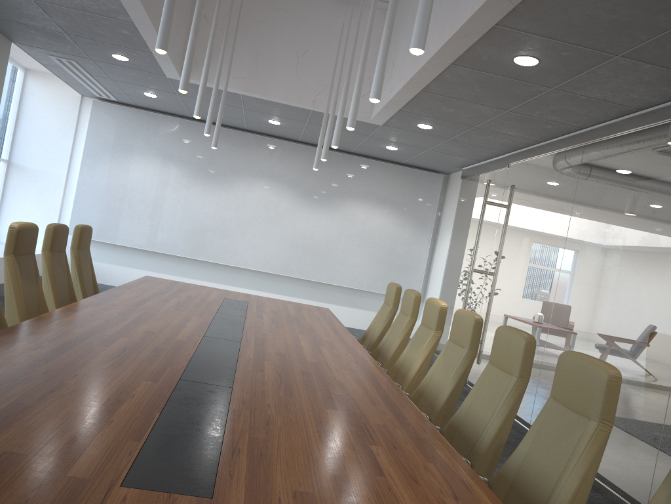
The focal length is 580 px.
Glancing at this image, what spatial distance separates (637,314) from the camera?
5.09 m

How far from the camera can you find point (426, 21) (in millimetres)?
2645

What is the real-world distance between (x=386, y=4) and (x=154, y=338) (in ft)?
19.3

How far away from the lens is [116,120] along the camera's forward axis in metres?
10.4

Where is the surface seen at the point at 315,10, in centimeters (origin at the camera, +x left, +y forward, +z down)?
(27, 786, -326)

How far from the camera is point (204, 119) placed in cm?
1051

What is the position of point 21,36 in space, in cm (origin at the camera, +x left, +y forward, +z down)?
(389, 720, -267)

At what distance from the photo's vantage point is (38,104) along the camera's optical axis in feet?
34.2

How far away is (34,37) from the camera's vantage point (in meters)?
7.12

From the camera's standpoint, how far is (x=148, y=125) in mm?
10509

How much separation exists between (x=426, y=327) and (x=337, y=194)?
6207 millimetres

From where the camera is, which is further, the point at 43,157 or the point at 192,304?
the point at 43,157

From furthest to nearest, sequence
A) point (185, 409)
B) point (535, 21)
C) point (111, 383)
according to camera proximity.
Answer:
point (535, 21) → point (111, 383) → point (185, 409)

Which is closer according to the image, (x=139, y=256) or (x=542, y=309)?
(x=542, y=309)

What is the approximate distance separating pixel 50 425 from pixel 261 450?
2.41ft

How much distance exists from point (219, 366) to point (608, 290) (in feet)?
13.1

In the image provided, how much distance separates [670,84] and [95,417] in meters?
4.88

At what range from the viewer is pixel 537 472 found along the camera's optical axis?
272cm

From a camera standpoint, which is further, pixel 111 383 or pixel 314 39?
pixel 314 39

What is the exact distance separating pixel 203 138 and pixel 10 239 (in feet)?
21.3

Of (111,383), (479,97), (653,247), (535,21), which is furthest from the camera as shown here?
(479,97)

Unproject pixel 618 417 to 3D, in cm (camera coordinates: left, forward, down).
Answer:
(-248, 508, 144)

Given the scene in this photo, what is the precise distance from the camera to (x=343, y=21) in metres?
7.91
